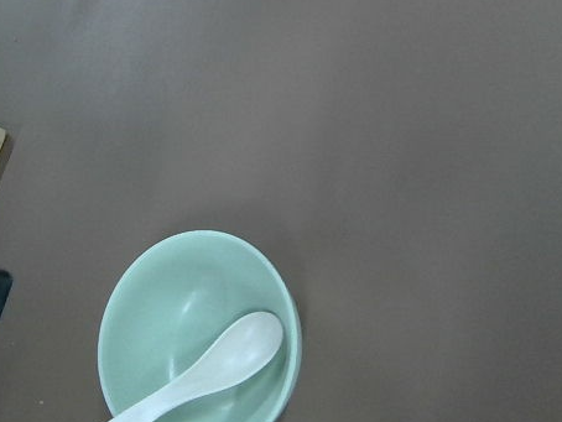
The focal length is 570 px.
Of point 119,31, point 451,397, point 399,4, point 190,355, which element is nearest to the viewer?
point 451,397

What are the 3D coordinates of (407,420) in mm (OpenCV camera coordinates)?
(72, 120, 341)

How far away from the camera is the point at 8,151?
20.93 inches

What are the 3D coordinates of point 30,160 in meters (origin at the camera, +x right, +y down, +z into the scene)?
(-0.233, -0.047, 0.517)

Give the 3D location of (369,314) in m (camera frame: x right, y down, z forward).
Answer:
(0.055, 0.065, 0.366)

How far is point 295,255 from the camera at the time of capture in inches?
15.54

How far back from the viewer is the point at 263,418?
32.1 centimetres

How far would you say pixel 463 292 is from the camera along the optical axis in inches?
13.75

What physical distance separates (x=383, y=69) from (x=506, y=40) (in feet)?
0.268

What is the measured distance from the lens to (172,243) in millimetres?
367

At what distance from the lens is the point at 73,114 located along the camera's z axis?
1.682ft

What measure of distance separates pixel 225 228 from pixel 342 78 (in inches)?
5.49

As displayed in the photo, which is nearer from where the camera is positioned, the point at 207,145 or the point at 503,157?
the point at 503,157

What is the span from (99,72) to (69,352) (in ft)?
0.819

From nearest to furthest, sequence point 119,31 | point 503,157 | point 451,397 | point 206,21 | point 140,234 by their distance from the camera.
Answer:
point 451,397 < point 503,157 < point 140,234 < point 206,21 < point 119,31

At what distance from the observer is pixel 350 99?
0.413m

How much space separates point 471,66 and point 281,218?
0.164 meters

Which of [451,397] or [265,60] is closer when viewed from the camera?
[451,397]

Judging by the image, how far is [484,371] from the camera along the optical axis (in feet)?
1.097

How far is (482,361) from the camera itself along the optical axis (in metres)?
0.336

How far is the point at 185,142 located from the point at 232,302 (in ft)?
0.460

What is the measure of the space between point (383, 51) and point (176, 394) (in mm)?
278

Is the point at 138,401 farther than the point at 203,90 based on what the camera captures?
No
